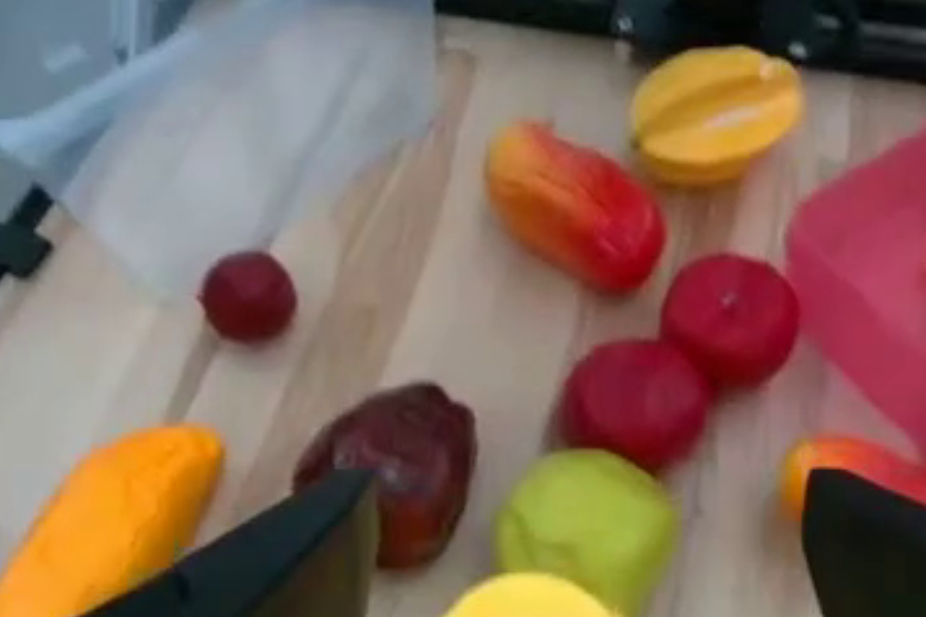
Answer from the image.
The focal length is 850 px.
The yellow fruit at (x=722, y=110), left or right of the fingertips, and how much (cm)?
right: 10.5
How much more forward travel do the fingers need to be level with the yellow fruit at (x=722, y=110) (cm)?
39.0
